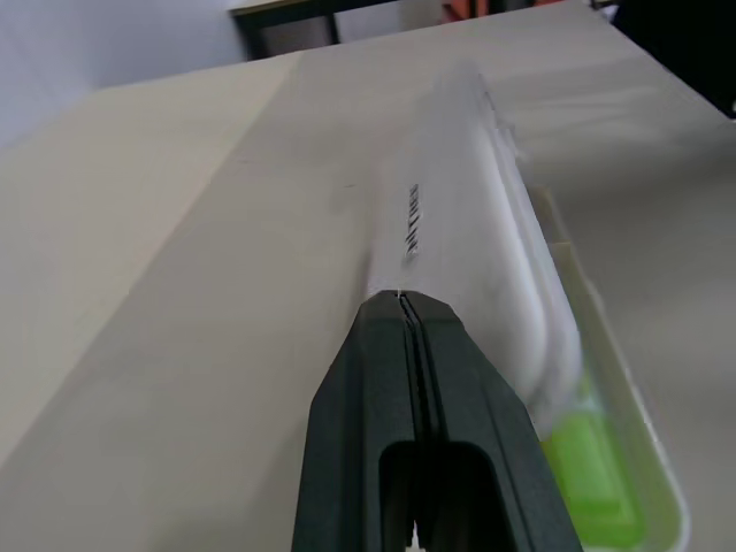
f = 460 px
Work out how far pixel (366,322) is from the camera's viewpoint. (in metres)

0.075 metres

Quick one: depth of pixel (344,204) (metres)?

0.298 metres

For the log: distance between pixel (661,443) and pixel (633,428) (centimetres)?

1.2 centimetres

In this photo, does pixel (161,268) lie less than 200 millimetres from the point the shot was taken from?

nope

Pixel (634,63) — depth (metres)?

0.399 metres

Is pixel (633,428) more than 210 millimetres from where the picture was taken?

nope

